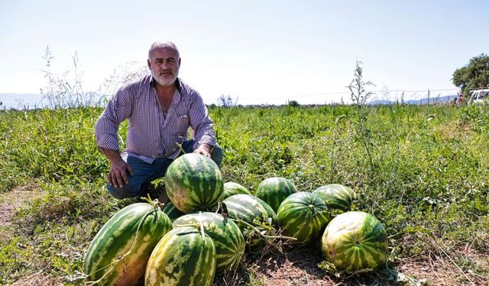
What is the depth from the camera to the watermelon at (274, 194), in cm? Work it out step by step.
Edge pixels: (265, 202), (289, 179)
Real span across the view ≈ 26.4 cm
Apparent span = √((289 - 265)² + (202 - 179)²) = 33 px
Focal length ≈ 370 px
Depth = focal length · real span / apparent span = 370 · 26.4 / 33 = 296.0 cm
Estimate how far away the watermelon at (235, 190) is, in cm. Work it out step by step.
Edge pixels: (223, 196), (250, 192)
Real span across the view ≈ 22.0 cm
Apparent span = √((250 - 223)² + (196 - 192)²) = 27 px
Depth = focal length · real span / apparent span = 370 · 22.0 / 27 = 301.5 cm
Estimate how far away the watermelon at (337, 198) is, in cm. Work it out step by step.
Edge pixels: (313, 191), (356, 198)
Real span across the view ≈ 34.8 cm
Apparent span = √((356 - 313)² + (198 - 191)²) = 44 px
Depth = focal length · real span / apparent span = 370 · 34.8 / 44 = 292.6 cm
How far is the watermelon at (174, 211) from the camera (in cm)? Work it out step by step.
Edge pixels: (165, 204), (178, 217)
Real span across the view ≈ 13.1 cm
Apparent span = √((178 - 165)² + (217 - 204)²) = 18 px
Depth = focal length · real span / apparent span = 370 · 13.1 / 18 = 269.3 cm
